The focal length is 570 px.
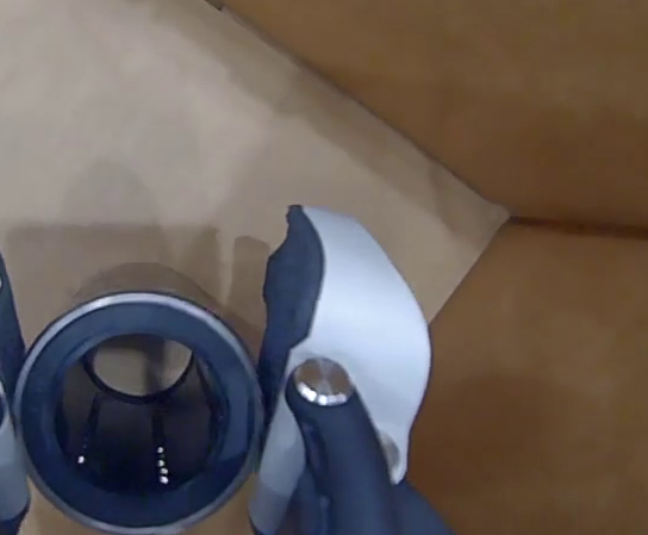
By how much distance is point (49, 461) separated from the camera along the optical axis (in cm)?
9.3

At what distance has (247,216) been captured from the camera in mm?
175

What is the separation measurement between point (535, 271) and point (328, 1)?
0.10 meters

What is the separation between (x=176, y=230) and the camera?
16.9 cm

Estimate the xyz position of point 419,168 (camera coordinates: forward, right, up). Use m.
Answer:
(0.189, 0.027, 0.030)

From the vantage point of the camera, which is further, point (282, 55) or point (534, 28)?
point (282, 55)

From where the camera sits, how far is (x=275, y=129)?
6.84 inches

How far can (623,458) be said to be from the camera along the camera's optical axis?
13.4 cm

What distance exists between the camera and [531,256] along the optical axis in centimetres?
18.3

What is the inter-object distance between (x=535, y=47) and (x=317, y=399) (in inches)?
2.81

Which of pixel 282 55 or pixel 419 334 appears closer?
pixel 419 334

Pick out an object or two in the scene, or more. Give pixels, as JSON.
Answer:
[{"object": "dark hollow bearing", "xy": [142, 416]}]

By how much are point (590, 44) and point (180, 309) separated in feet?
0.26

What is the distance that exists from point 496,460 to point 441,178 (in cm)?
8.3

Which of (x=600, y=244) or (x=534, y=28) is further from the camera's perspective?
(x=600, y=244)

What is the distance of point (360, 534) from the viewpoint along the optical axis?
6.9cm

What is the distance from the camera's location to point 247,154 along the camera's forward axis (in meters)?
0.17

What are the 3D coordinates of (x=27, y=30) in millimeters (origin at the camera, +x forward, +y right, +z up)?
(148, -85, 69)
